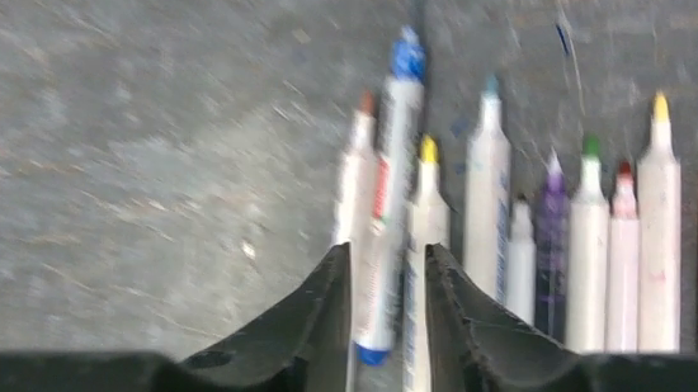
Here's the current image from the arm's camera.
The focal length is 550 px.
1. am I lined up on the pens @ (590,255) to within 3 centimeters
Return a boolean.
false
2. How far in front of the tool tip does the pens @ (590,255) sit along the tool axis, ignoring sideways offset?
1.0 centimeters
